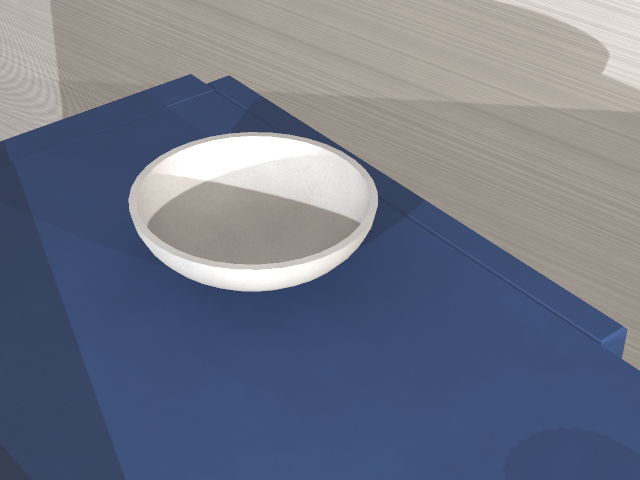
Depth-wise, the bowl at (253, 209) or point (508, 2): which comes first?
The bowl at (253, 209).
what depth is point (268, 90) at
In cm, please.
94.2 cm.
I need the actual distance from point (283, 179) to the bowl at (253, 209), not the on-screen one. In cm, please.
1.7 cm.
Point (283, 179) and point (367, 377): which of them is farther from the lens?
Point (283, 179).
Distance of point (243, 294) from the lens, in cm?
47.2 cm.
Less than 23 cm between the lens and point (147, 305)? True or false?
False.
the depth at point (239, 199), in cm?
51.2 cm.
